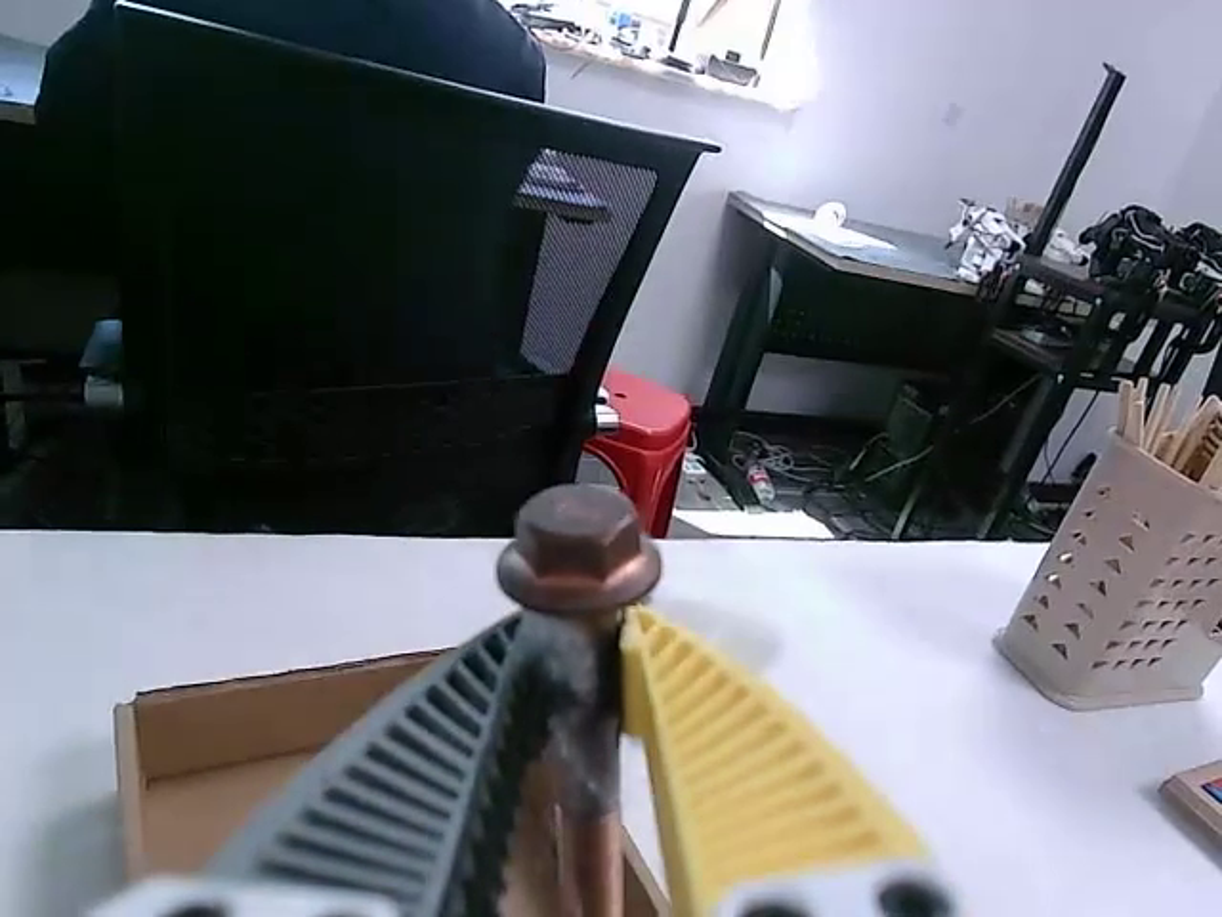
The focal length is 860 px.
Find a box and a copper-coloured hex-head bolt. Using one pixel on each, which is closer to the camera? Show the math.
Box: pixel (205, 753), depth: about 34.3 cm
Copper-coloured hex-head bolt: pixel (579, 558), depth: about 11.3 cm
Depths: 11.3 < 34.3
Answer: copper-coloured hex-head bolt
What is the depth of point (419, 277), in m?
0.74
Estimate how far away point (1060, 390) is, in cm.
174.9
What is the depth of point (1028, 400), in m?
2.00
